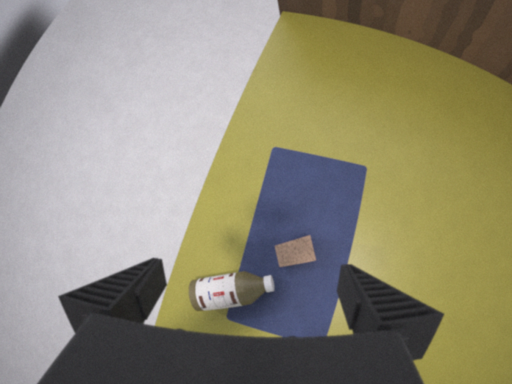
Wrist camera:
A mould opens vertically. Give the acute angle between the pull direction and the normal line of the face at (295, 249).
Around 49 degrees
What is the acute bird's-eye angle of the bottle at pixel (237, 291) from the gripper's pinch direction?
Around 13 degrees
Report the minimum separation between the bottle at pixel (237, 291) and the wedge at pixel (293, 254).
Around 0.029 metres
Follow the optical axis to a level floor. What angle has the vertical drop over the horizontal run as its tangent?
Around 73 degrees
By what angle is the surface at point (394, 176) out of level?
Around 0 degrees
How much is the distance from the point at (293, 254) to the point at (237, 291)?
Around 0.120 metres
